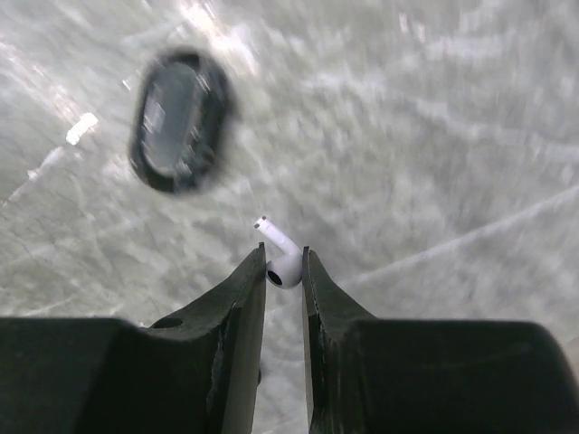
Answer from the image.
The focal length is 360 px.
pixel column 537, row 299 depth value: 224 mm
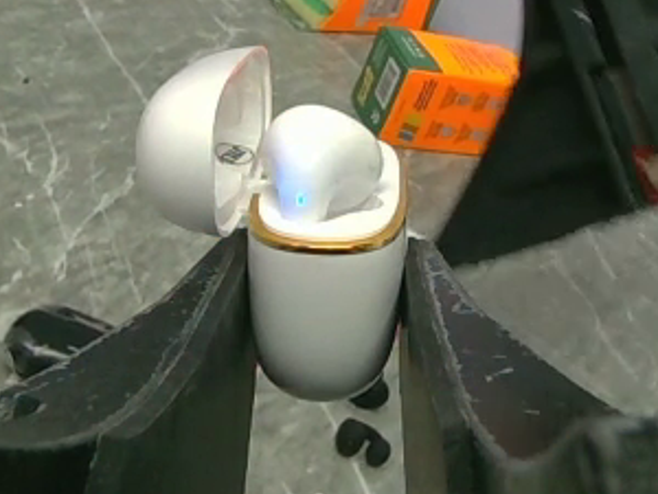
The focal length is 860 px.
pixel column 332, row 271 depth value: 115 mm
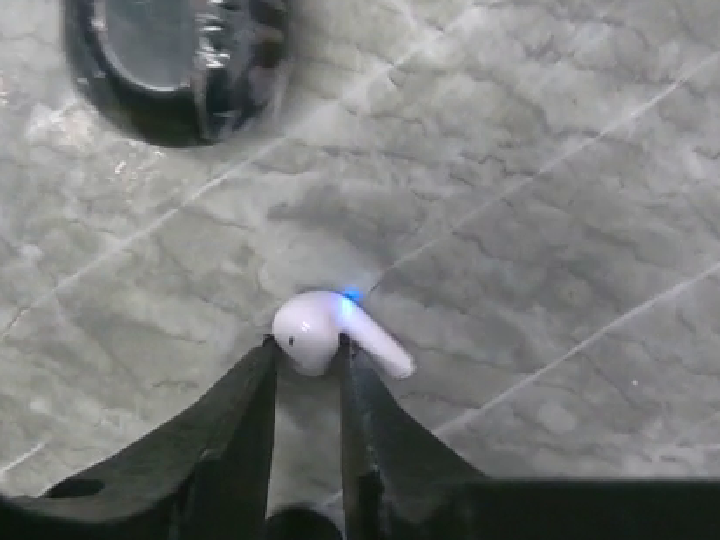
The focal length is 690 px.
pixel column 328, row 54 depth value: 135 mm
